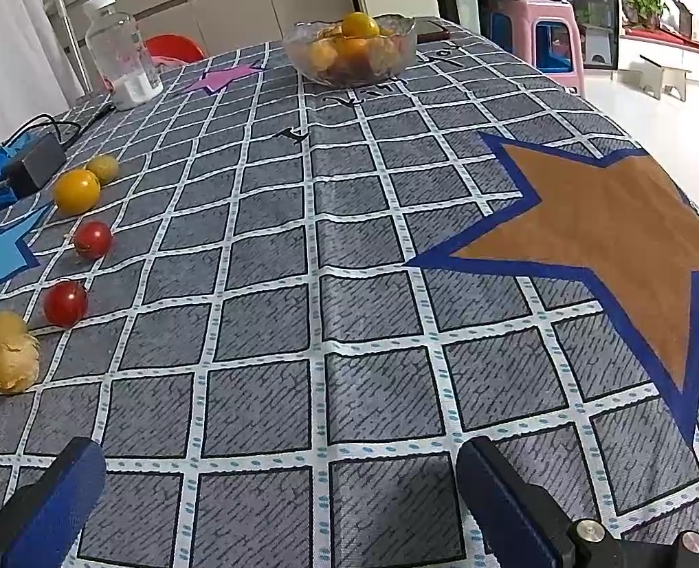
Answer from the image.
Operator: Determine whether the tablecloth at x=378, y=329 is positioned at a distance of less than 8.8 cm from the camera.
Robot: nope
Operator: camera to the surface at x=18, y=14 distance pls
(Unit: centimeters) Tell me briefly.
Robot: The z-distance from the camera to the surface at x=18, y=14 is 93.0 cm.
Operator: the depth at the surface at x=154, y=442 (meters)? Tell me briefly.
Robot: The estimated depth of the surface at x=154, y=442 from the camera is 0.129 m.
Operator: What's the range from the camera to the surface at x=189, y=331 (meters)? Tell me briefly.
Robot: The surface at x=189, y=331 sits 0.165 m from the camera.
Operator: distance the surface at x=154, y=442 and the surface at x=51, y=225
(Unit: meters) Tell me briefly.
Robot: The surface at x=51, y=225 lies at a distance from the surface at x=154, y=442 of about 0.232 m.
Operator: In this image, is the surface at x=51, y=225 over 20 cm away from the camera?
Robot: yep
